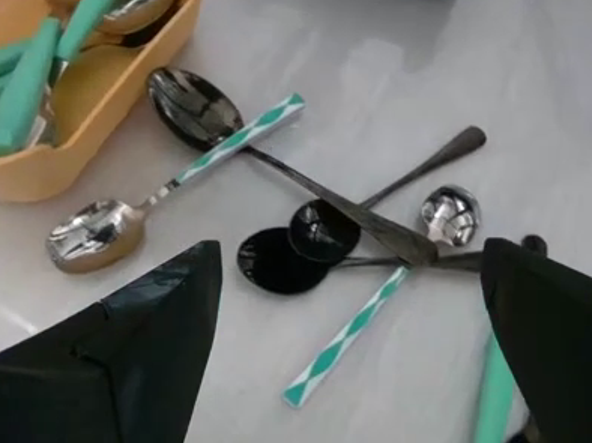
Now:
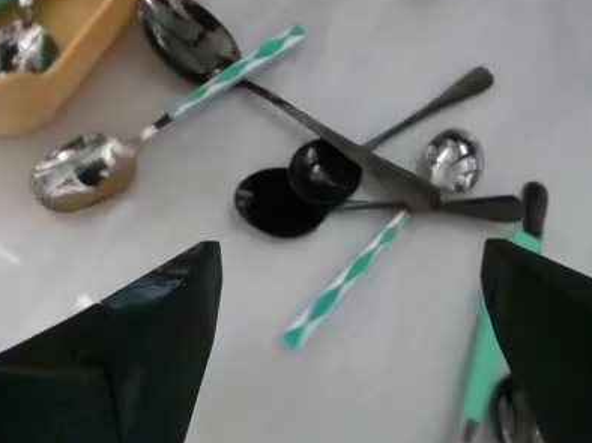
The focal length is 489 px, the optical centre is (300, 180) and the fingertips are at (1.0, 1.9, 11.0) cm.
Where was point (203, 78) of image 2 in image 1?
[208, 146]
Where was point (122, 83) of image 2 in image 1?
[134, 153]
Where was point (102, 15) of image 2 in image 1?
[116, 93]
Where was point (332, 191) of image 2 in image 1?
[331, 248]
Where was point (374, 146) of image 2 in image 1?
[372, 205]
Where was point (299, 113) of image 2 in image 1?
[298, 175]
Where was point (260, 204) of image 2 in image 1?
[262, 263]
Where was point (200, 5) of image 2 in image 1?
[205, 79]
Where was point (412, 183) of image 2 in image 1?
[409, 239]
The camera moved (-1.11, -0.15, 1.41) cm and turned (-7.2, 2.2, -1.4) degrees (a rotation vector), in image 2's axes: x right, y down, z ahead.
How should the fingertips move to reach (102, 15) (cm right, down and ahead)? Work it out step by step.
In image 1: (116, 93)
Lens distortion: small
Without the rotation = (116, 93) rotated by (7.2, -2.2, 1.4) degrees = (91, 21)
Disparity in x = 91 - 102 = -11 px
Pixels from centre = 91 - 300 = -209 px
Depth = (focal length * move right - pixels from centre * move ahead) / disparity = (489 * (-1.11) - (-209) * 1.41) / (-11) = (-542.79 - (-294.69)) / (-11) = -248.1 / (-11) = 22.6 cm
Right of the camera = (x - centre x) * depth / focal length = (102 - 300) * 22.6 / 489 = -9.2 cm
Down from the camera = (y - centre y) * depth / focal length = (15 - 180) * 22.6 / 489 = -7.6 cm
Offset = (right, down, depth) - fingertips = (-9.2, -7.6, 22.6) - (1.0, 1.9, 11.0) = (-10.2, -9.5, 11.6) cm
Between the fingers? no
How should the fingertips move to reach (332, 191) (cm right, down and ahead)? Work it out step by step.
In image 1: (331, 248)
Lens distortion: small
Without the rotation = (331, 248) rotated by (7.2, -2.2, 1.4) degrees = (311, 187)
Disparity in x = 311 - 332 = -21 px
Pixels from centre = 311 - 300 = 11 px
Depth = (focal length * move right - pixels from centre * move ahead) / disparity = (489 * (-1.11) - 11 * 1.41) / (-21) = (-542.79 - 15.51) / (-21) = -558.3 / (-21) = 26.6 cm
Right of the camera = (x - centre x) * depth / focal length = (332 - 300) * 26.6 / 489 = 1.7 cm
Down from the camera = (y - centre y) * depth / focal length = (191 - 180) * 26.6 / 489 = 0.6 cm
Offset = (right, down, depth) - fingertips = (1.7, 0.6, 26.6) - (1.0, 1.9, 11.0) = (0.7, -1.3, 15.6) cm
Between the fingers? no
